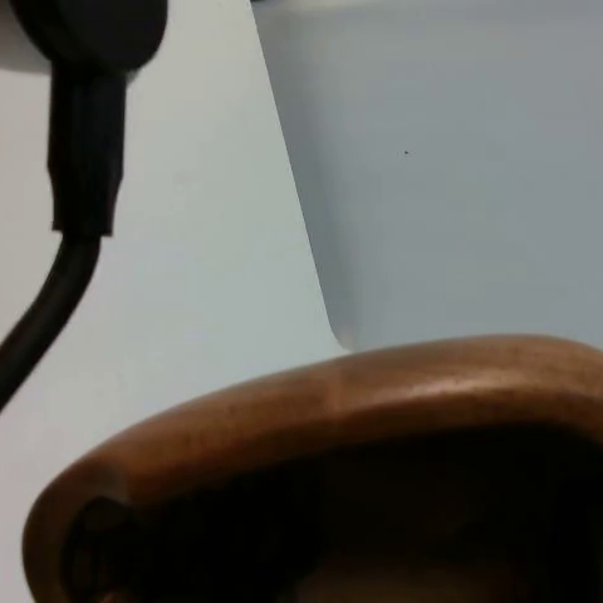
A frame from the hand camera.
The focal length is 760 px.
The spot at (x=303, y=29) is 2.2cm above the work surface.
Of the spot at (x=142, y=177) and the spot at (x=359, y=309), the spot at (x=142, y=177) is lower.
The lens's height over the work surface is 31.8cm.
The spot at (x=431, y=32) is 11.7cm above the work surface.
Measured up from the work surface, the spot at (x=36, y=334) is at 23.2cm.
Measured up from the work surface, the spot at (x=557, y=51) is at 19.3cm.
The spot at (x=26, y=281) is 0.0cm above the work surface.
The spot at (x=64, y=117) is 23.3cm above the work surface.
